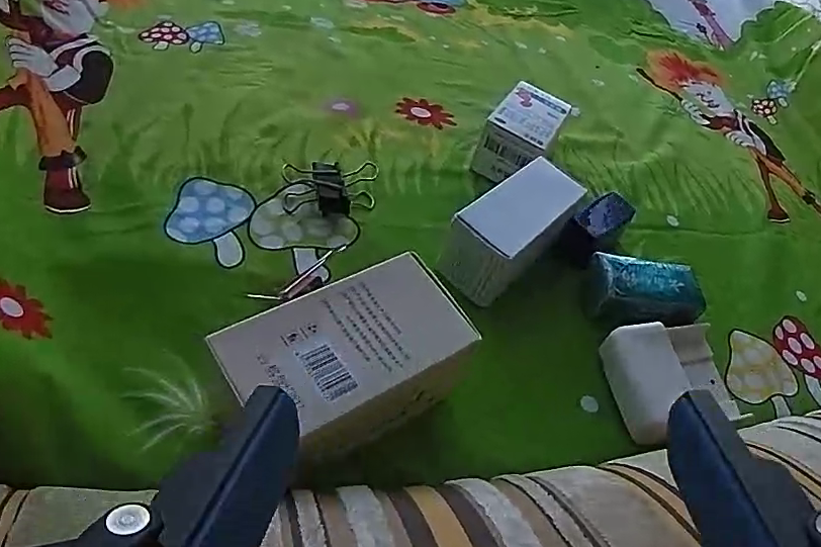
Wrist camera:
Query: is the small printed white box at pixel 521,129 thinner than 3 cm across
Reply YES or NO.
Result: NO.
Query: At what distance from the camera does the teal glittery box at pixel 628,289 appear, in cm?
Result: 32.9 cm.
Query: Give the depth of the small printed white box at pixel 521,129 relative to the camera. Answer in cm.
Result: 37.6 cm.
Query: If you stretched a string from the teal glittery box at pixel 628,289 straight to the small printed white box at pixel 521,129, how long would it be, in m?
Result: 0.118 m.
